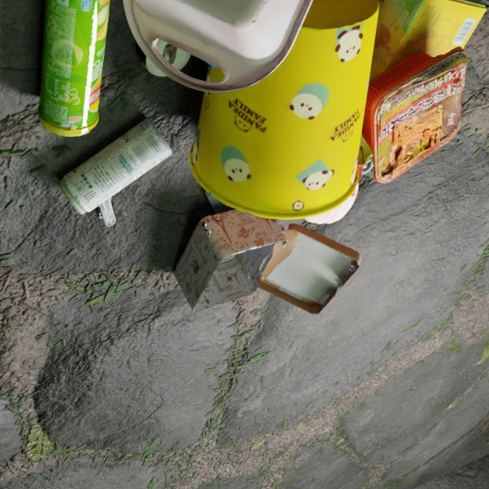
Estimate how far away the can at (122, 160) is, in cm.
110.9
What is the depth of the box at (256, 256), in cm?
136.5
